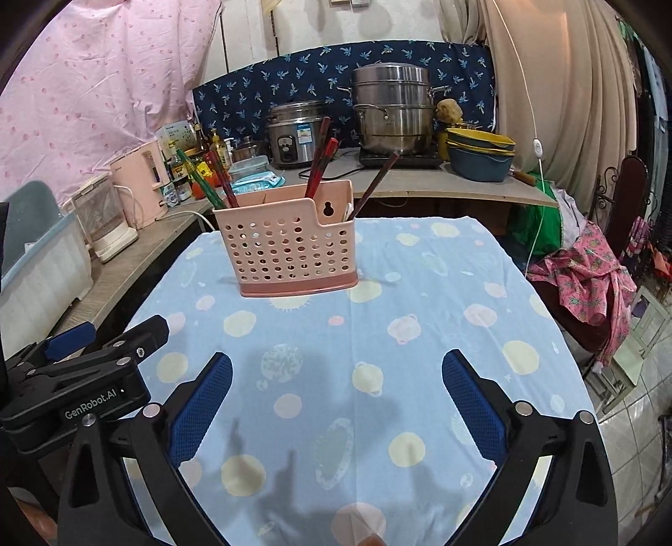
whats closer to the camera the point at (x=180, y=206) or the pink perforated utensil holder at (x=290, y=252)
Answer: the pink perforated utensil holder at (x=290, y=252)
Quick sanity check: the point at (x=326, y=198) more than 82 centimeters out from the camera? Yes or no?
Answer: no
